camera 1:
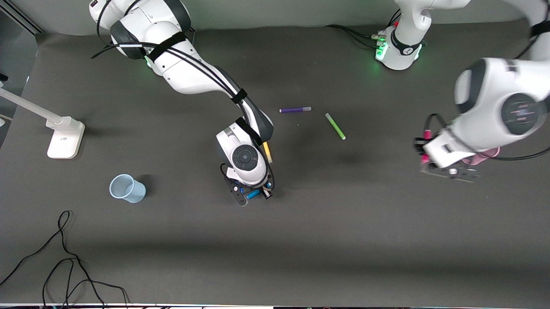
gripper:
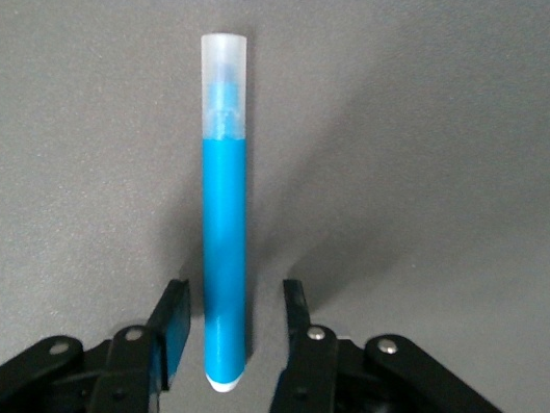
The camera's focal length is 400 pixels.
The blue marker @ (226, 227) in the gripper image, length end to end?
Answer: 132 mm.
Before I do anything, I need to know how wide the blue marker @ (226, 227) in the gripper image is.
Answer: 15 mm.
